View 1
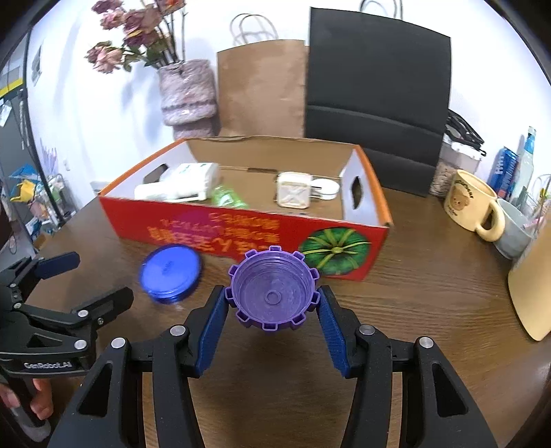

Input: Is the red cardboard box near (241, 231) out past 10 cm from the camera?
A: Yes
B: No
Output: A
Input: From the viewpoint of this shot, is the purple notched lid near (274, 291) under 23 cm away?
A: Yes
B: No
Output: A
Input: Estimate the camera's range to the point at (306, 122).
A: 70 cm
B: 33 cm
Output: B
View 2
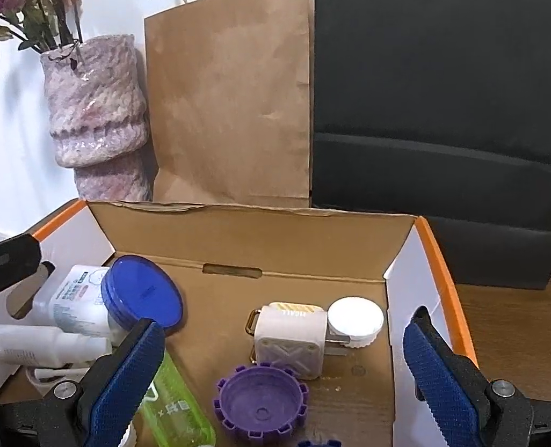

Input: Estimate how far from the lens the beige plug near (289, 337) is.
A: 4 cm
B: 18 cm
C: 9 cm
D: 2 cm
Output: B
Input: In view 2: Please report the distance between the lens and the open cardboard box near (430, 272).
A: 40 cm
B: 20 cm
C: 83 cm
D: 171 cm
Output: B
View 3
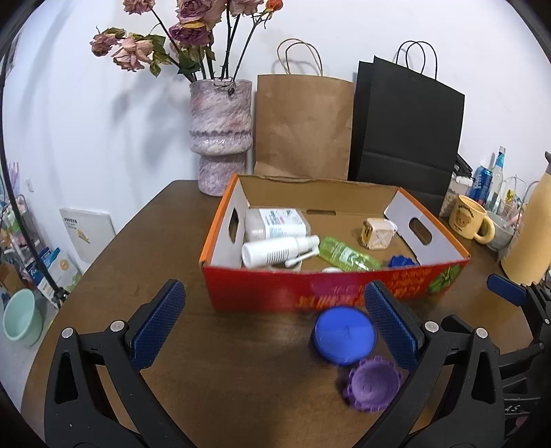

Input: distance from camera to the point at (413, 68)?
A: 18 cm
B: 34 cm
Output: B
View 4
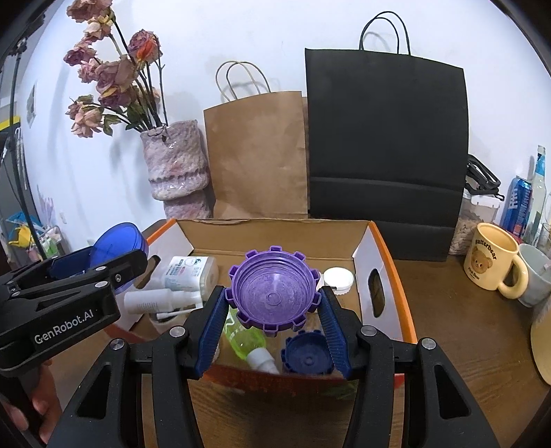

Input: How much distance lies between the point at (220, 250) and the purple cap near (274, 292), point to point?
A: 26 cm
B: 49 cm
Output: A
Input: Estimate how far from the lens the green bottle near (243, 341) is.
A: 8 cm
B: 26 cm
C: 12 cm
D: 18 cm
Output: D
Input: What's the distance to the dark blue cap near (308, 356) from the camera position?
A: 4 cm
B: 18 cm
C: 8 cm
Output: B
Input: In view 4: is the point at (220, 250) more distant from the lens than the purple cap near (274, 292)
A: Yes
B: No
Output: A
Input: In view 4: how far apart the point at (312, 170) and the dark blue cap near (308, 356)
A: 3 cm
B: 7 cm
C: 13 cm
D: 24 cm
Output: D
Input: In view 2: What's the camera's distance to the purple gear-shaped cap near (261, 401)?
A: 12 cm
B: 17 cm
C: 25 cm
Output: B
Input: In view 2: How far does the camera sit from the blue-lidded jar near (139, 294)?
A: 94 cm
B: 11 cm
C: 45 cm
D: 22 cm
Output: D
